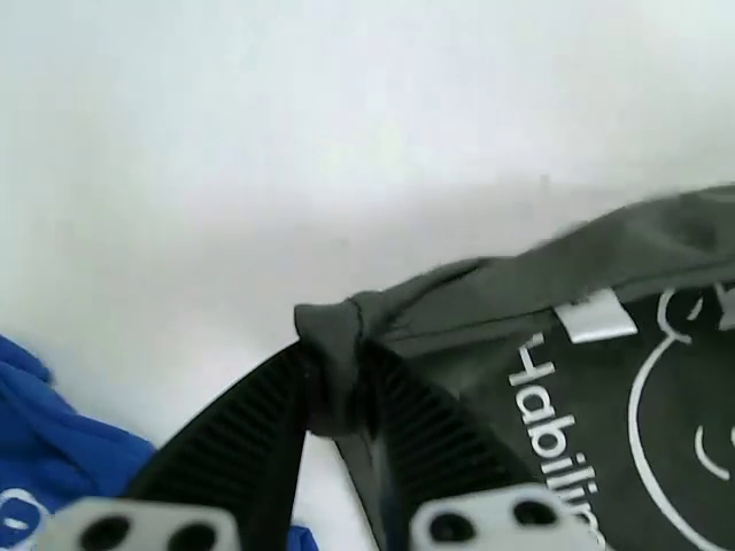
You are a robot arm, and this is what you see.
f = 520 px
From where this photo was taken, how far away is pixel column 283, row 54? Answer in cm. 23.6 cm
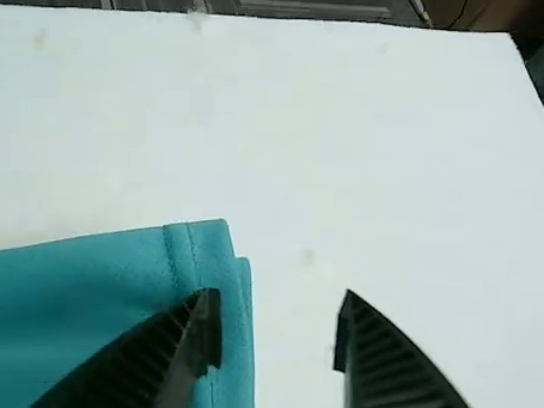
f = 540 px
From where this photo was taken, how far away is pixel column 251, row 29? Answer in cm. 30.4 cm
